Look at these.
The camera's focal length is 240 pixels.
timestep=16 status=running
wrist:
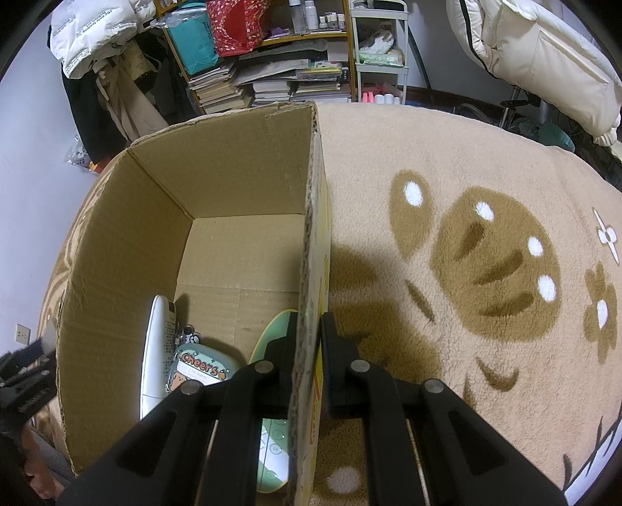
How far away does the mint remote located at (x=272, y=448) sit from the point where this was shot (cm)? 12.6
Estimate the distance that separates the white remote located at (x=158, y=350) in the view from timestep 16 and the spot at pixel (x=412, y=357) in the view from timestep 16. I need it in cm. 18.4
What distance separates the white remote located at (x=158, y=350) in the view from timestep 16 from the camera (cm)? 14.0
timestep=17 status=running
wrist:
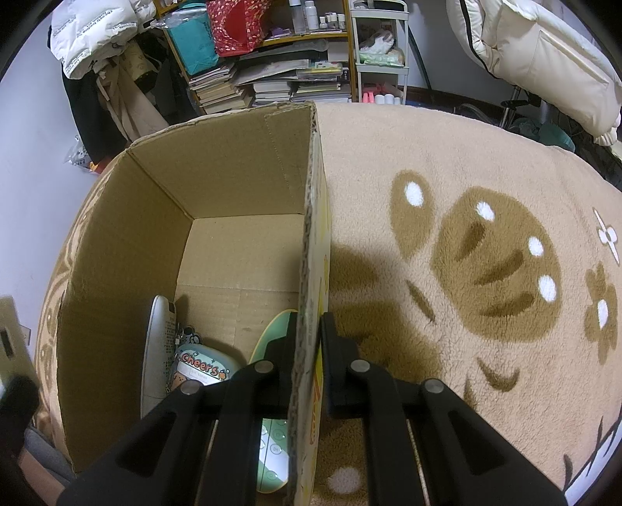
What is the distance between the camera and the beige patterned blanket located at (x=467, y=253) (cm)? 17.3
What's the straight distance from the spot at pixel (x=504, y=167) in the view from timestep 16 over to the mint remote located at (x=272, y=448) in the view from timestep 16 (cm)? 37.2
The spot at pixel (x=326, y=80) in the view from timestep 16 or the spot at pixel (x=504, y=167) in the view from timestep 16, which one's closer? spot at pixel (x=504, y=167) in the view from timestep 16
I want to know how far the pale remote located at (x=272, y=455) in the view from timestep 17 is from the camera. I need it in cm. 12.3
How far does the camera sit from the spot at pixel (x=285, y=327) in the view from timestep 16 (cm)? 16.4
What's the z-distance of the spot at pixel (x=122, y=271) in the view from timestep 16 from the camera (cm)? 13.5
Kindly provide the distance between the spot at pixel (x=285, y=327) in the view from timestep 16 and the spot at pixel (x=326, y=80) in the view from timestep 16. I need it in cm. 97.3
